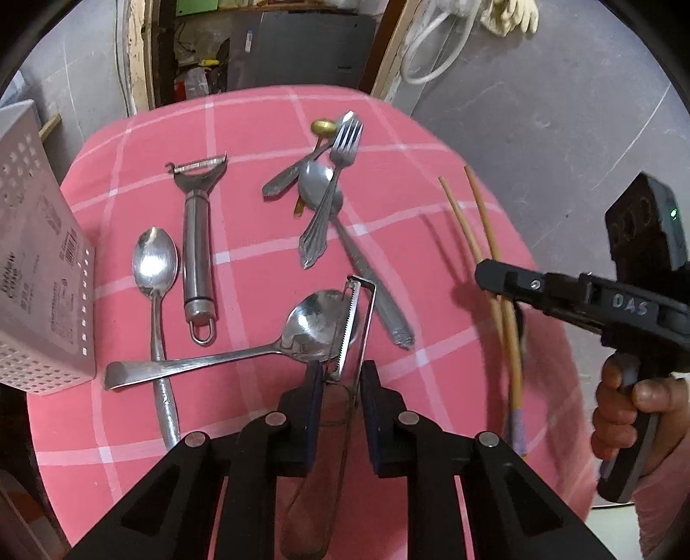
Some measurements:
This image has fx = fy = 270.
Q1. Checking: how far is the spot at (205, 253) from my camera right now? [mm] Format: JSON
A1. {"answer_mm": 152}

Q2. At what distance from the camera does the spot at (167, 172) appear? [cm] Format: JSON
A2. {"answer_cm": 18.3}

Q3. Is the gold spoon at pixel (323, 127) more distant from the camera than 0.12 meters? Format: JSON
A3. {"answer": true}

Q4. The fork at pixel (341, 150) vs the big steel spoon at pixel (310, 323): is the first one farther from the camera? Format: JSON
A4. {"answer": true}

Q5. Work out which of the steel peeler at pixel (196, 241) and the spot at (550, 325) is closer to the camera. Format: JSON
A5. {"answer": "steel peeler at pixel (196, 241)"}

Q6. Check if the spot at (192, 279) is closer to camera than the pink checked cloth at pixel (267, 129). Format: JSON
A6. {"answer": true}

